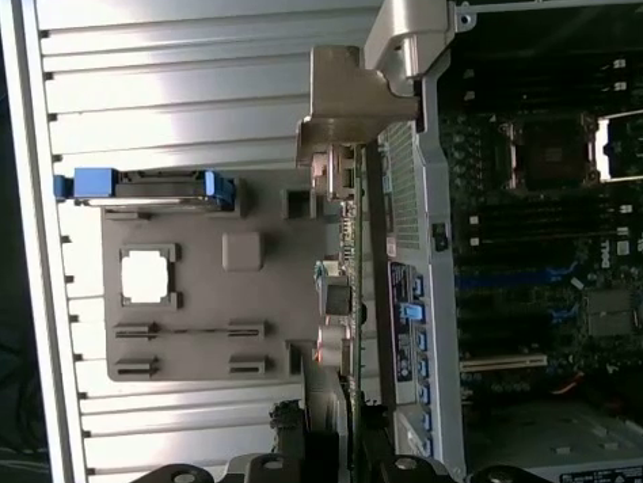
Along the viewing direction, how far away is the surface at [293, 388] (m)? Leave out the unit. 0.538
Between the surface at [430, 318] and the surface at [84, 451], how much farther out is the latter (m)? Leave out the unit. 0.151
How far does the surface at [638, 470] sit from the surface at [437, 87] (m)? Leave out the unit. 0.362
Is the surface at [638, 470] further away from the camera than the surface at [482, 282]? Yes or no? no
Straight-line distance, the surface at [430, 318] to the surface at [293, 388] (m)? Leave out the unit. 0.214
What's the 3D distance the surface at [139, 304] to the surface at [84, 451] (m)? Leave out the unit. 0.171
